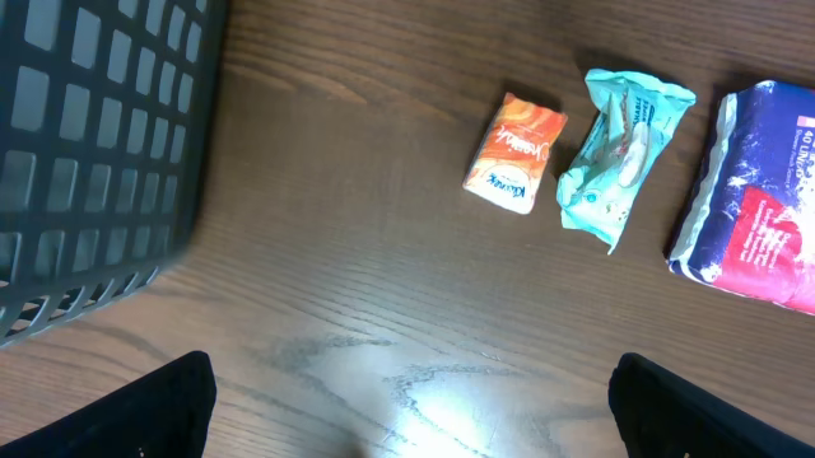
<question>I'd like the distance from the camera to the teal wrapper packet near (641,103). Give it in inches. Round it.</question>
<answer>11 in</answer>
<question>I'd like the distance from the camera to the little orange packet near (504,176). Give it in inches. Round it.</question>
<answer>11 in</answer>
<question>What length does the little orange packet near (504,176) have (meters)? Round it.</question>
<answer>0.07 m</answer>
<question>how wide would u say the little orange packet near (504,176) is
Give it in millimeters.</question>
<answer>45 mm</answer>
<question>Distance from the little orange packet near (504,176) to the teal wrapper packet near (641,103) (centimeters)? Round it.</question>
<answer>10 cm</answer>
